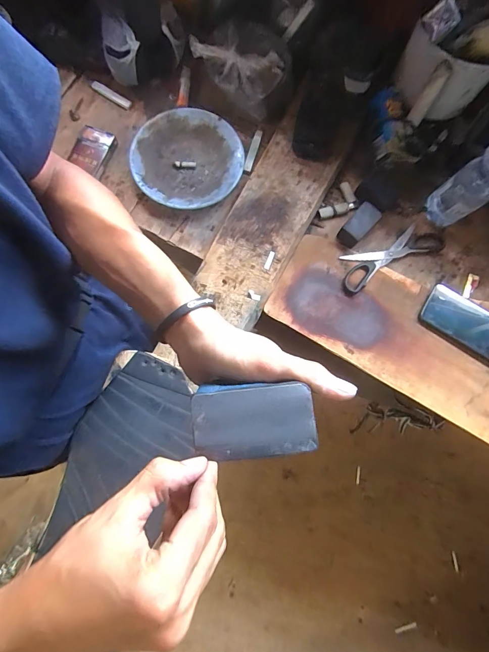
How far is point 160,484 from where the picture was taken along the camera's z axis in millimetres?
220

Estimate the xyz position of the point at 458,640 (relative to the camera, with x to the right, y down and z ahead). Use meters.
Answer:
(0.738, 1.084, 1.221)

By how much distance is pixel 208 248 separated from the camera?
0.61m

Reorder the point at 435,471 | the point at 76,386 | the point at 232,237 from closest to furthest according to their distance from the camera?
the point at 76,386
the point at 232,237
the point at 435,471

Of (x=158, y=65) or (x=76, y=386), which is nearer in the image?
(x=76, y=386)

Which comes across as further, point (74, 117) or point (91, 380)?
point (74, 117)

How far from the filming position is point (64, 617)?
0.576 feet

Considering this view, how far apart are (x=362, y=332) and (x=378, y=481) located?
3.204 feet

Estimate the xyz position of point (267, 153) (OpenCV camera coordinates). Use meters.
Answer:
(0.041, -0.306, 0.629)

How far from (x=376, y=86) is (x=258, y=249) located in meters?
0.37

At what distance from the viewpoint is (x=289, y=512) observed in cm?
129.2

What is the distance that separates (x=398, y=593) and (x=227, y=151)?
4.885 ft

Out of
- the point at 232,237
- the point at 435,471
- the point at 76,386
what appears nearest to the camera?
the point at 76,386

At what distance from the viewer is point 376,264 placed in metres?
0.62

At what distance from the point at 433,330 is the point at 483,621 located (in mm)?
1302

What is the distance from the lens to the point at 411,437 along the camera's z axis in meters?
1.35

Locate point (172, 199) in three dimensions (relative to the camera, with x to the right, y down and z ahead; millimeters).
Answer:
(-122, -212, 594)

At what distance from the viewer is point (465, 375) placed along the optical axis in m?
0.60

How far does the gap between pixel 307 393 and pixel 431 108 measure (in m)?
0.65

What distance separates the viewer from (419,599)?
48.23 inches

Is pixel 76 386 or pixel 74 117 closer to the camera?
pixel 76 386

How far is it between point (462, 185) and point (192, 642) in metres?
1.53

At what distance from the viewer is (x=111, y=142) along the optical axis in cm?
61.8
